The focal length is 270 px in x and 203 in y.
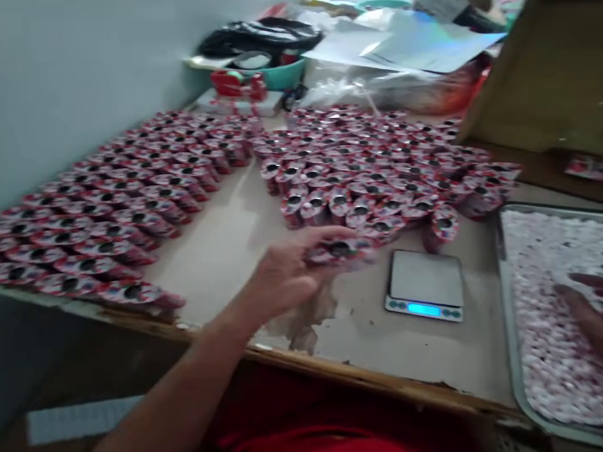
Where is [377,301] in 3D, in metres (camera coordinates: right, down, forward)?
(0.113, 0.148, 0.392)

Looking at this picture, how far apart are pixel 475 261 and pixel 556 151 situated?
0.441 meters

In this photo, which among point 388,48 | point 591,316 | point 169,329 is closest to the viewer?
point 591,316

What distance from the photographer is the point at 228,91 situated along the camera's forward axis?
738mm

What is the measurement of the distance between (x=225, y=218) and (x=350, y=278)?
11.27 inches

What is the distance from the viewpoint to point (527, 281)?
370mm

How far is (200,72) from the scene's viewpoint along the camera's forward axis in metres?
0.761

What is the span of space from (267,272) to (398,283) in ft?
0.762

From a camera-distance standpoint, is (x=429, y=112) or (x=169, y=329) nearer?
(x=169, y=329)

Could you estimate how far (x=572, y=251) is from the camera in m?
0.397

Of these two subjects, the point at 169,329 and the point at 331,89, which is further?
the point at 331,89

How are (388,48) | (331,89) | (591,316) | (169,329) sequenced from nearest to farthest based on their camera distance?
(591,316) → (169,329) → (331,89) → (388,48)

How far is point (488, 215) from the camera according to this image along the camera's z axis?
1.441 feet

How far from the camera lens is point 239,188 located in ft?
1.923

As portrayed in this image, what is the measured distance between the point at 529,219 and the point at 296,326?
0.457 meters

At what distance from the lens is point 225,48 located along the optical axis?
0.767m

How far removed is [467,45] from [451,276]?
932 millimetres

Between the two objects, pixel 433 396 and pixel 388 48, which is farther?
pixel 388 48

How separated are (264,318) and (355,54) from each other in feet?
3.057

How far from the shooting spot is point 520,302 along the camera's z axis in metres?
0.352

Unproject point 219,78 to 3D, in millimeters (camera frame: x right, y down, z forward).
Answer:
(-217, -524, 716)

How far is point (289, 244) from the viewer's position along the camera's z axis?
272mm

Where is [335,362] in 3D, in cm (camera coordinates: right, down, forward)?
(4.5, 23.5, 35.4)
